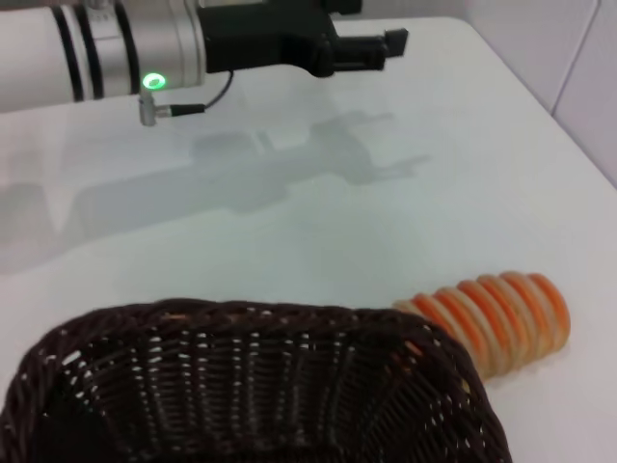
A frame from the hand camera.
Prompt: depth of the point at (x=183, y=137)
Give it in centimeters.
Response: 53.4

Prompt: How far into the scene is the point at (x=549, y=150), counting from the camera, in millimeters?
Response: 561

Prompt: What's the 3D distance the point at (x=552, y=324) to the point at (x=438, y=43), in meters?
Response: 0.414

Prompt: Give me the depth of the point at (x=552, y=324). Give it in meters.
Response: 0.382

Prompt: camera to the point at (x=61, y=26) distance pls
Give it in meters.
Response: 0.331

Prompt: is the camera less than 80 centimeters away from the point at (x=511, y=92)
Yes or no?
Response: yes

